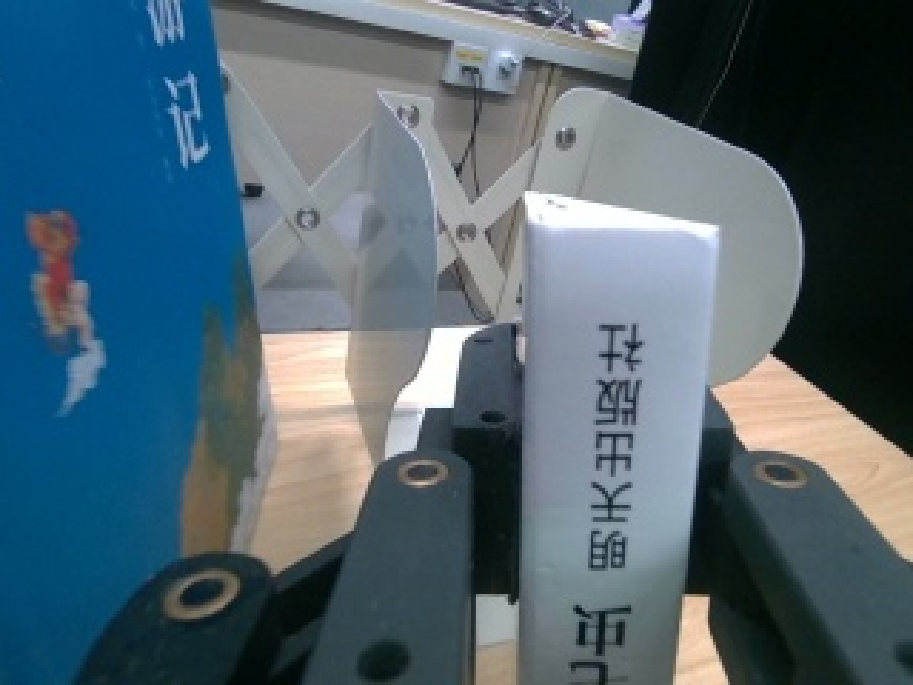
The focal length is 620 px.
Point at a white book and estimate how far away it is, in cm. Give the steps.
Location: (620, 264)
Opposite edges: (523, 439), (697, 443)
Size in the image = √((697 - 523)² + (443 - 439)²) = 174 px
True size ≈ 1.9 cm
Distance = focal length × true size / size in the image = 620 × 1.9 / 174 = 6.8 cm
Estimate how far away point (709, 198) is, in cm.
20.6
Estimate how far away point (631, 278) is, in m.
0.063
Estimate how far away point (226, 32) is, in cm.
115.0
